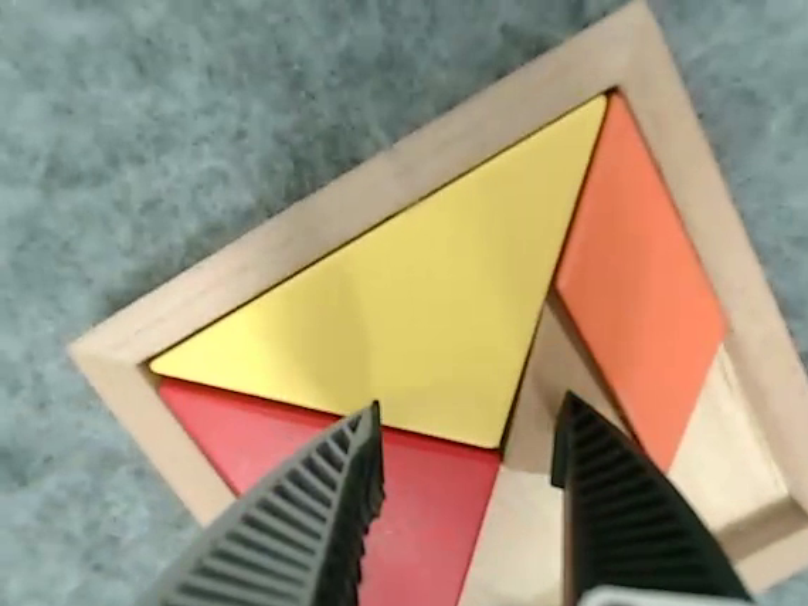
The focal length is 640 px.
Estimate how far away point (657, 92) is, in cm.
10.6
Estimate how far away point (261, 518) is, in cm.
9.3
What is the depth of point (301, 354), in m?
0.116
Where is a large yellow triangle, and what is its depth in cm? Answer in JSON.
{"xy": [411, 314], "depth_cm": 11.4}
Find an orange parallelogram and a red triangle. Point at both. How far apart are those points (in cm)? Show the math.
Orange parallelogram: pixel (637, 327), depth ≈ 11.8 cm
Red triangle: pixel (425, 540), depth ≈ 12.8 cm
Difference in the image plane ≈ 5.7 cm
Depth difference = 12.8 - 11.8 = 1.0 cm
Distance = sqrt(difference in the image plane^2 + depth difference^2) = sqrt(5.7^2 + 1.0^2) = 5.8 cm
